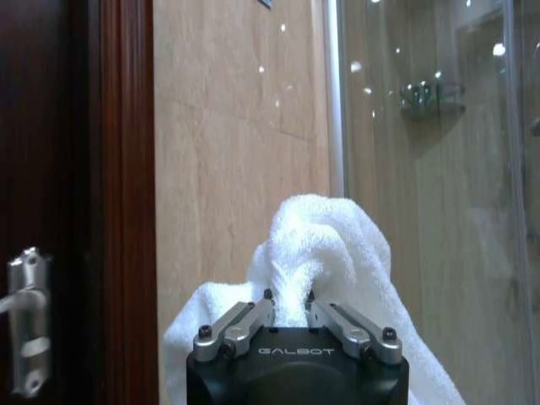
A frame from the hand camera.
Check whether the distance from the camera to the towel at 329,253 is below 6 inches. Yes or no?
No.

Check whether the distance from the camera to the surface at 2,277 is below 32 inches. Yes or no?
Yes.

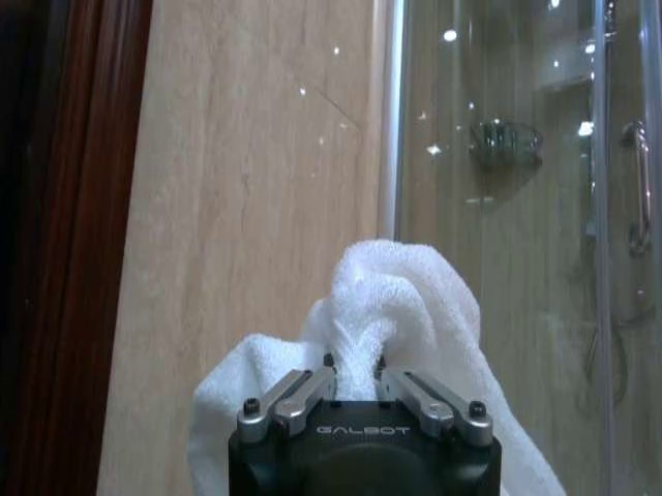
Check whether the distance from the camera to the cloth at 393,310 is below 10 inches. Yes or no?
Yes.

Check whether the distance from the camera to the surface at 441,352 is below 6 inches. Yes or no?
No.

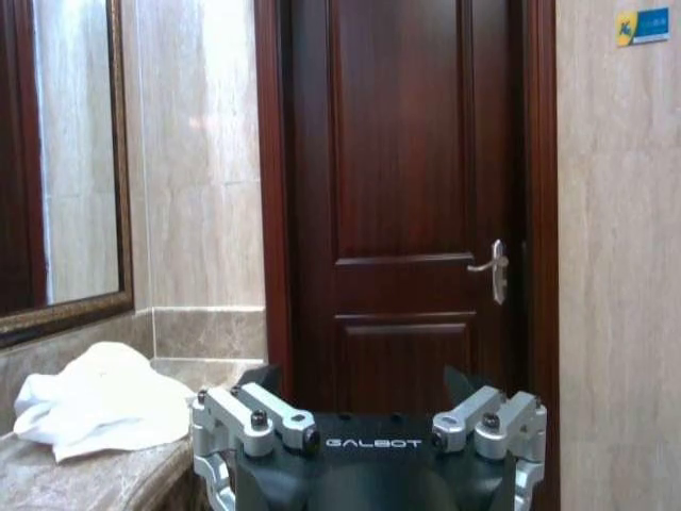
Check whether the distance from the camera to the towel at 96,400 is below 20 inches. Yes or no?
No.

Check whether the distance from the camera to the surface at 395,233 is below 28 inches. Yes or no?
No.

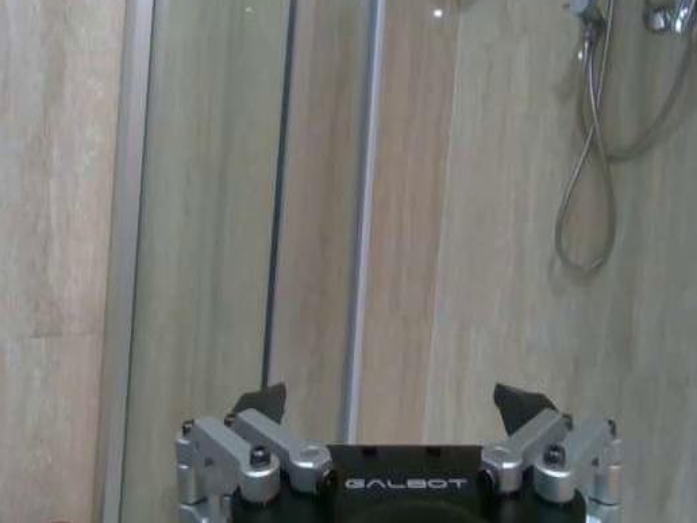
Check whether the distance from the camera to the surface at 107,226 is below 62 inches. Yes or no?
Yes.

Check whether the distance from the camera to the surface at 442,158 is below 40 inches. Yes or no?
No.

